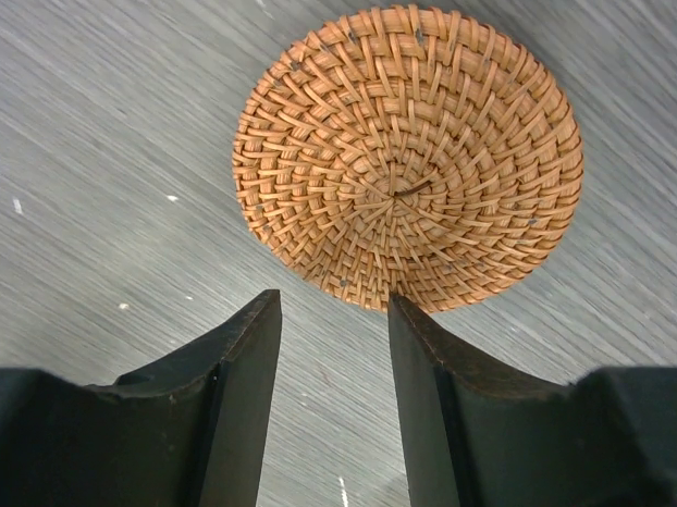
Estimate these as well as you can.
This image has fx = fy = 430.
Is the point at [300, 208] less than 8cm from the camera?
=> No.
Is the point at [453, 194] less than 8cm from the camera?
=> No.
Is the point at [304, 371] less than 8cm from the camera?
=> No.
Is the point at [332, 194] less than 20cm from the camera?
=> Yes.
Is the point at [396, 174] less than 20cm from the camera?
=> Yes.
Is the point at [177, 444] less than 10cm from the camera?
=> Yes.
